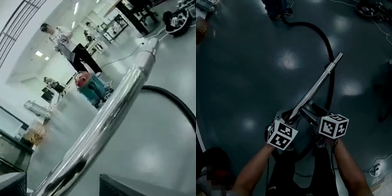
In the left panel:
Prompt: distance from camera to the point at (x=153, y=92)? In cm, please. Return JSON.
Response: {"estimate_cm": 92.8}

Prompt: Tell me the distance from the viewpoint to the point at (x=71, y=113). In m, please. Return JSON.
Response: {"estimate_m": 2.121}

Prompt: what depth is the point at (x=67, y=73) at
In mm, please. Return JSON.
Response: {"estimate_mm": 8950}

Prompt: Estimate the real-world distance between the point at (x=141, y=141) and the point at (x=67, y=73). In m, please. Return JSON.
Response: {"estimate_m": 9.047}

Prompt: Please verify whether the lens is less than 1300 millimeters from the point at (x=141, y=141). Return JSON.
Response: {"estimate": true}

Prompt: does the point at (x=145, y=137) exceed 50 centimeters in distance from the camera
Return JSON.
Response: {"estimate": true}

